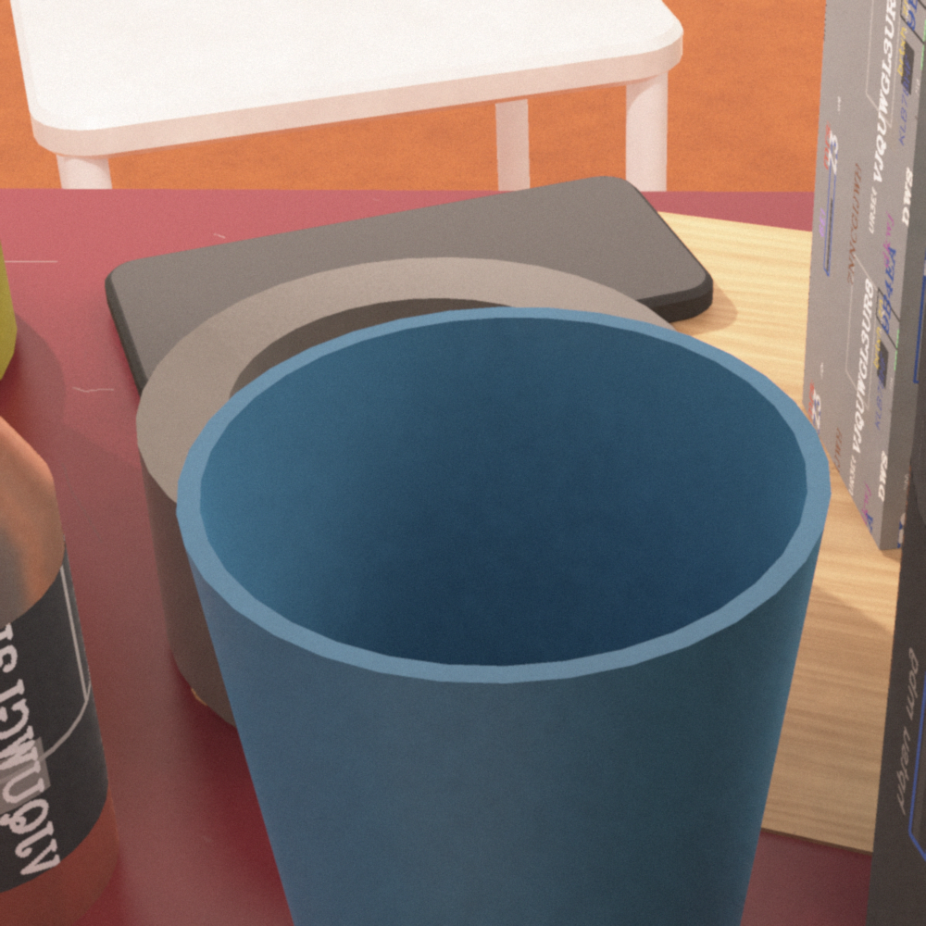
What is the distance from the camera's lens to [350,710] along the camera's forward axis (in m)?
0.25

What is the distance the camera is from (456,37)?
4.633 feet

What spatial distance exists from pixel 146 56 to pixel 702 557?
116.3 centimetres

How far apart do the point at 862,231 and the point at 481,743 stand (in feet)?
0.70

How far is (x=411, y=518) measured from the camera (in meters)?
0.32

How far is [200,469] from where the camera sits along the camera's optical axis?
0.28 m

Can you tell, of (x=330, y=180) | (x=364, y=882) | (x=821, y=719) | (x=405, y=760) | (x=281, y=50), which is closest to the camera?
(x=405, y=760)

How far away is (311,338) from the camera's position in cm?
43.7

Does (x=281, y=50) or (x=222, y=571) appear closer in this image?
(x=222, y=571)

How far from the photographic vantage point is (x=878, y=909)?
222 millimetres

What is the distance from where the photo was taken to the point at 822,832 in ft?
1.23

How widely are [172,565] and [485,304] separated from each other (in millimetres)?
90

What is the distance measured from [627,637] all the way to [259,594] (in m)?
0.06

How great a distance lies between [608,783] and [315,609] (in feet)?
0.24

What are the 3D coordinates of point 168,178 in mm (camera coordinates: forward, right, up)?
(2283, -319, 309)

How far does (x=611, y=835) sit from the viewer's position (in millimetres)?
259

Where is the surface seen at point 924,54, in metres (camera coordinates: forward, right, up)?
(0.378, 0.083, 0.073)

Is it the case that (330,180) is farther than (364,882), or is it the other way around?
(330,180)

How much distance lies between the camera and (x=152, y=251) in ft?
1.86

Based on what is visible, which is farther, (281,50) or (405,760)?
(281,50)

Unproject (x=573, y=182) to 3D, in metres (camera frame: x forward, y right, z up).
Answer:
(0.569, 0.030, 0.076)

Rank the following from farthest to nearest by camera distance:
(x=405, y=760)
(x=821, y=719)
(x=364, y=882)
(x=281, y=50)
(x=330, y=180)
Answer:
(x=330, y=180) > (x=281, y=50) > (x=821, y=719) > (x=364, y=882) > (x=405, y=760)
